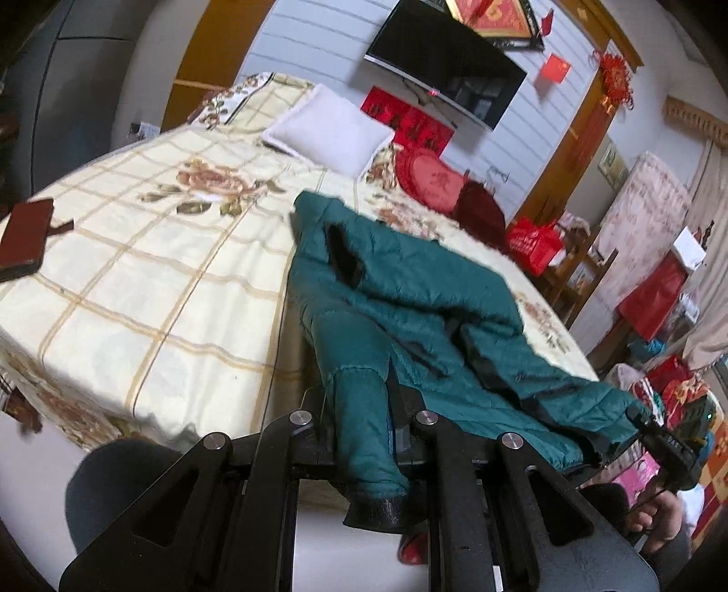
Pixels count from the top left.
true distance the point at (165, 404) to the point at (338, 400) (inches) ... 6.3
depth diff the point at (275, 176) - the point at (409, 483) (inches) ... 20.3
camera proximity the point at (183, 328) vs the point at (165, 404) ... point at (165, 404)
